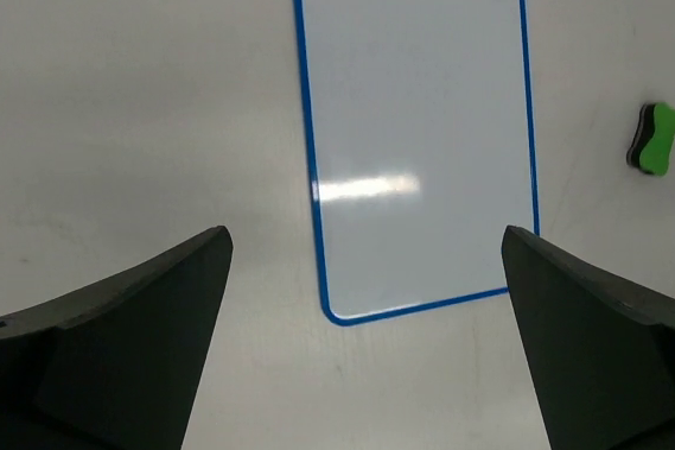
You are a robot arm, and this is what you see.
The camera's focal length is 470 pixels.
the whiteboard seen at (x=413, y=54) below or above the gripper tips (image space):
Above.
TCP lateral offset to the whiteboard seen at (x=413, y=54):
Right: 3.9 centimeters.
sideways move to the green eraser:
Right: 28.5 centimeters.
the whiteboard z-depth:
40.3 centimeters.
